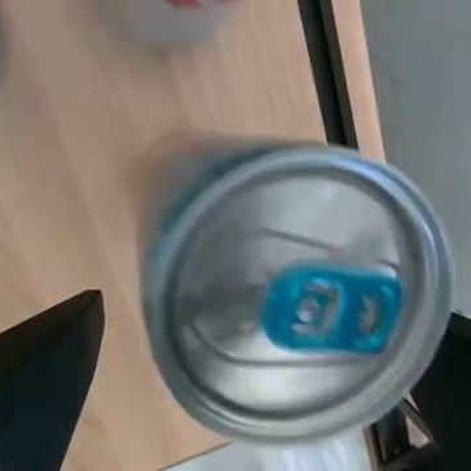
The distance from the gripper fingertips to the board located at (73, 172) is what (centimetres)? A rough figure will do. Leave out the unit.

16

